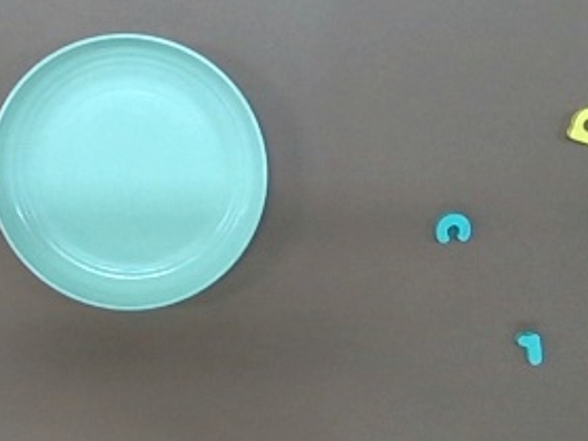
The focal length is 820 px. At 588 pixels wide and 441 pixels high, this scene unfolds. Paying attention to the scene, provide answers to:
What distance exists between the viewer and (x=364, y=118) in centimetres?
59.9

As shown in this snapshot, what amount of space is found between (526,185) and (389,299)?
127mm

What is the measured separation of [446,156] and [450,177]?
1.6 centimetres

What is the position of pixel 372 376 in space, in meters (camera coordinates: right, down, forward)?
(0.059, 0.121, 0.647)

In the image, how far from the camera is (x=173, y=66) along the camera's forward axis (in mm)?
562

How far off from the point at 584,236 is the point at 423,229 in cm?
11.8

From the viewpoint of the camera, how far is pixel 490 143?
61.4 cm

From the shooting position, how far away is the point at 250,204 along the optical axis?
0.58 meters

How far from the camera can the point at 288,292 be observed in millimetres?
624

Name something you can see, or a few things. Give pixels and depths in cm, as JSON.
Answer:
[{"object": "green plate", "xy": [131, 169], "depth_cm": 58.2}]

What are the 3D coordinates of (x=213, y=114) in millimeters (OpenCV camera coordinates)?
(-58, -75, 577)

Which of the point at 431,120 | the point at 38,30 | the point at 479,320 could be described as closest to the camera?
the point at 38,30

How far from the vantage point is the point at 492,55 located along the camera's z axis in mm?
599

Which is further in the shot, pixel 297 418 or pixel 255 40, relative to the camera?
pixel 297 418

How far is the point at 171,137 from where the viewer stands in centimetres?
58.0

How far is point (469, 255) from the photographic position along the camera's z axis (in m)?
0.63

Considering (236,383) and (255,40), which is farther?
(236,383)

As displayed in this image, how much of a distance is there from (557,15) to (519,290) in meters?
0.20
